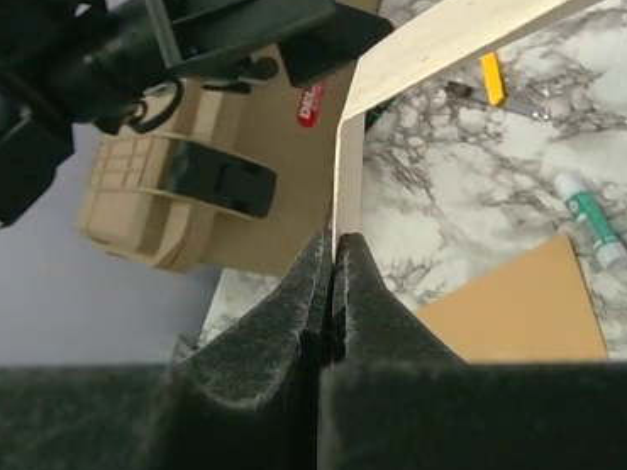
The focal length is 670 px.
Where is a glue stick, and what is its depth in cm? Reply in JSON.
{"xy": [605, 243], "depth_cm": 45.7}
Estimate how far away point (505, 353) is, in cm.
51.4
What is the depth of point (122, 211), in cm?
65.0
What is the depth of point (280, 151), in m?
0.705
